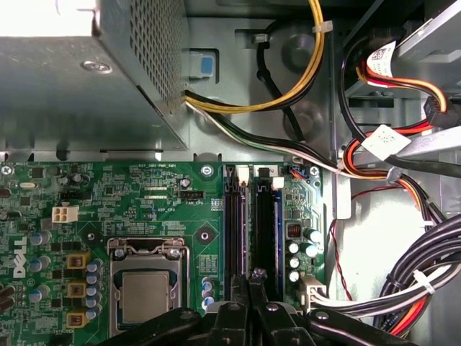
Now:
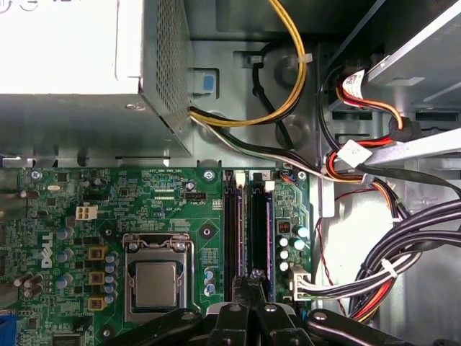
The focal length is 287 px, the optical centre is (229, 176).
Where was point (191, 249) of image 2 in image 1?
[186, 255]
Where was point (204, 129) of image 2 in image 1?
[201, 117]
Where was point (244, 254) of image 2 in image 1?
[248, 261]
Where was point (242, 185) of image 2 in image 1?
[245, 182]
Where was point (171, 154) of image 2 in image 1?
[163, 147]
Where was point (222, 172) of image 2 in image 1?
[223, 167]
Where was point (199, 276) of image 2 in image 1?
[196, 287]
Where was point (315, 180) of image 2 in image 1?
[329, 177]
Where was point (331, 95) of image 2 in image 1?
[348, 78]
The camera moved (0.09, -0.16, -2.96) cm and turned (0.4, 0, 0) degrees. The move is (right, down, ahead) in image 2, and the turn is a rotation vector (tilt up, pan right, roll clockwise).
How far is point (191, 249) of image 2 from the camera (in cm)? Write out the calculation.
Match in image 1: (186, 255)
Lens distortion: small
Corrected for the turn = (186, 255) rotated by (-0.4, 0, 0) degrees = (186, 257)
Disparity in y = 257 - 249 = 8 px, too small to triangulate
Depth ~ 21.8 cm
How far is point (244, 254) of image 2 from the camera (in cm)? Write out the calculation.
Match in image 1: (248, 261)
Lens distortion: small
Corrected for the turn = (248, 261) rotated by (-0.4, 0, 0) degrees = (248, 263)
Disparity in y = 263 - 254 = 9 px, too small to triangulate
Depth ~ 21.6 cm
